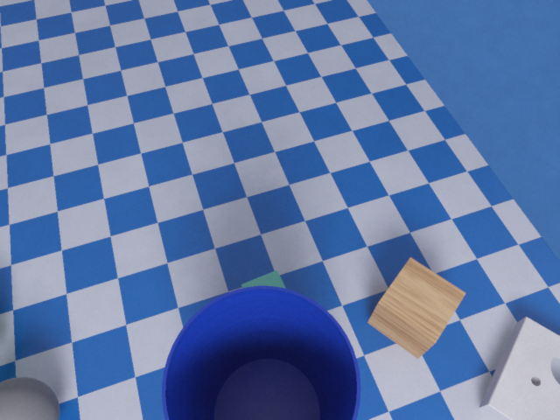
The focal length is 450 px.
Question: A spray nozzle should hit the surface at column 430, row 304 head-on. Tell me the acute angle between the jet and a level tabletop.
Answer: 90 deg

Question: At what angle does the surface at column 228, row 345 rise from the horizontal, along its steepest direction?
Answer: 85 deg

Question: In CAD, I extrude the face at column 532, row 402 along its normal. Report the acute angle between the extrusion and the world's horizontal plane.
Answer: 90 deg

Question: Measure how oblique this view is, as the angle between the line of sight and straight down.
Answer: 31 deg

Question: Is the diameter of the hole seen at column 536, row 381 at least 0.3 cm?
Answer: yes

